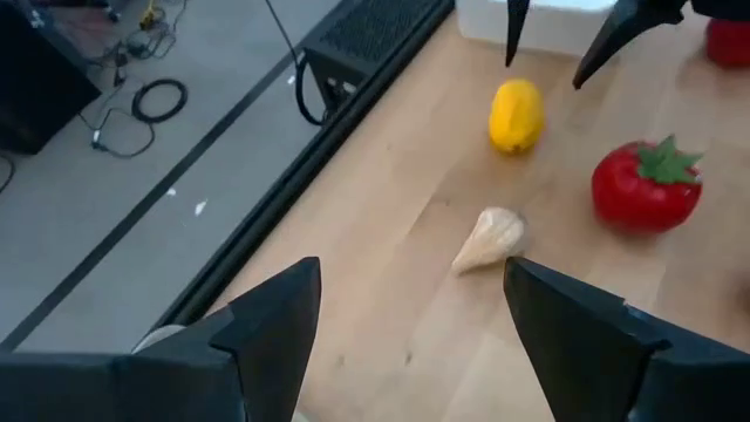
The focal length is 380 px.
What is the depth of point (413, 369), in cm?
27.8
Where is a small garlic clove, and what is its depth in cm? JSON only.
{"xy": [491, 238], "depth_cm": 28.8}
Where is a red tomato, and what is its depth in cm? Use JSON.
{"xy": [645, 184], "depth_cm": 26.0}
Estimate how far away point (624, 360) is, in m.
0.06
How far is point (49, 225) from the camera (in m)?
1.51
